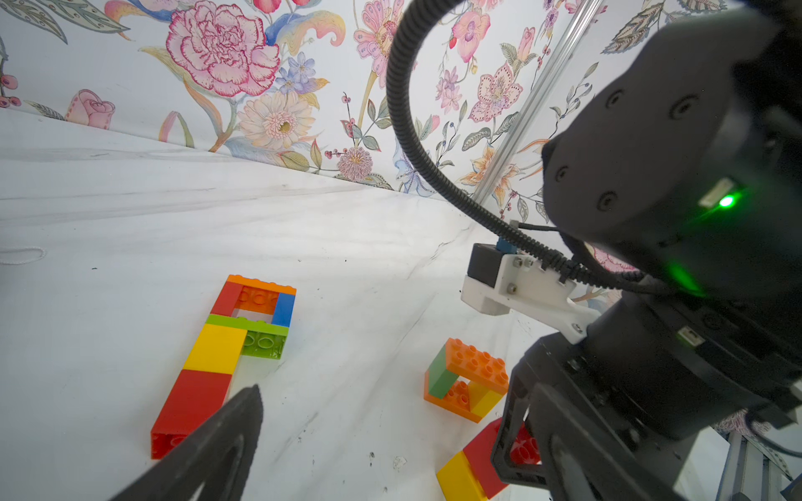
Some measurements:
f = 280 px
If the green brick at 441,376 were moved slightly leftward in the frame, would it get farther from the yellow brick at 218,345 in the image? no
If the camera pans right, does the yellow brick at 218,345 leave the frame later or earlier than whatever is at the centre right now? earlier
